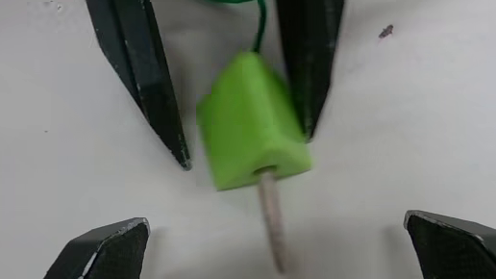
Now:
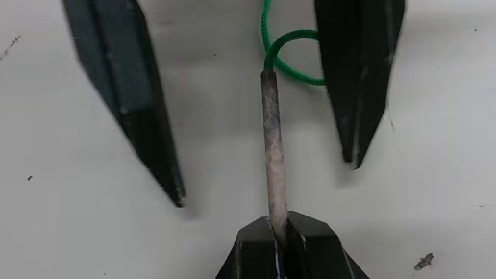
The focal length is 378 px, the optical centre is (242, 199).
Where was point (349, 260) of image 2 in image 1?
on the gripper
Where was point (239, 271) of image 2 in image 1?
on the gripper
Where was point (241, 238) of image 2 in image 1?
on the gripper
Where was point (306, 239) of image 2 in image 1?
on the gripper
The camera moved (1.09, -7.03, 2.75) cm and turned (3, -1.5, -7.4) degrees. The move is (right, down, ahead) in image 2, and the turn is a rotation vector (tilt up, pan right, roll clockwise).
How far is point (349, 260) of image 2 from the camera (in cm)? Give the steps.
Same point in image 1: it moves with the camera, so can't triangulate
Estimated depth ~ 7.4 cm
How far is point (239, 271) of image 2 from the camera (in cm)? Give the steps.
Same point in image 1: it moves with the camera, so can't triangulate
Estimated depth ~ 6.7 cm
